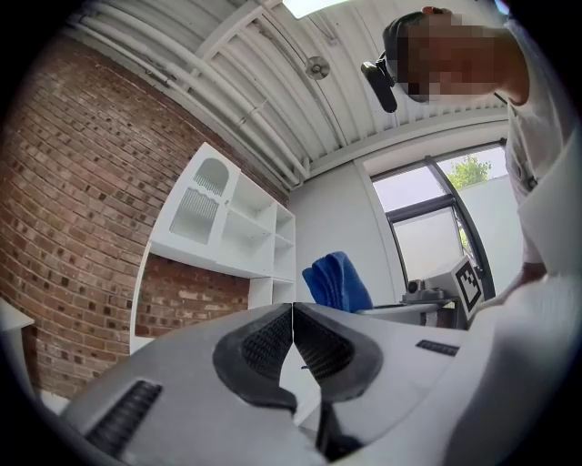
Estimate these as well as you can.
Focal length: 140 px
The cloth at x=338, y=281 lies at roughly 131 millimeters from the camera.
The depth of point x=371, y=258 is 1131 millimeters.
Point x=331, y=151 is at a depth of 1786 millimeters.
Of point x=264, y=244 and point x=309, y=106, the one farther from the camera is point x=309, y=106.
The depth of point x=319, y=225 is 1590 millimeters.
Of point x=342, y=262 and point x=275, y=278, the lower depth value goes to point x=342, y=262.
